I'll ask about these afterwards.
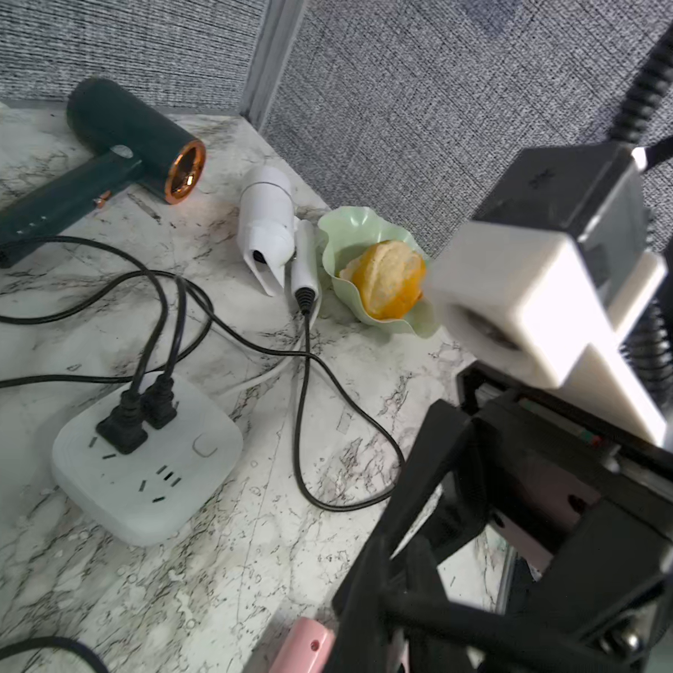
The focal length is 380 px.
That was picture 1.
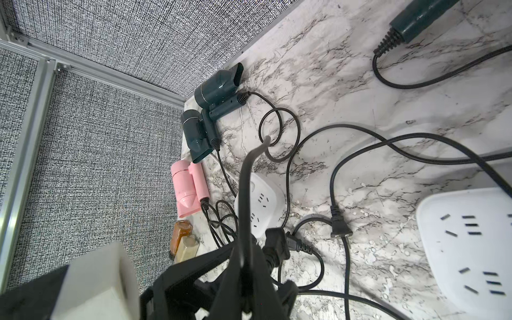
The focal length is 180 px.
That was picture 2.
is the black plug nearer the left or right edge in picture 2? right
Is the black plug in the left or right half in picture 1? left
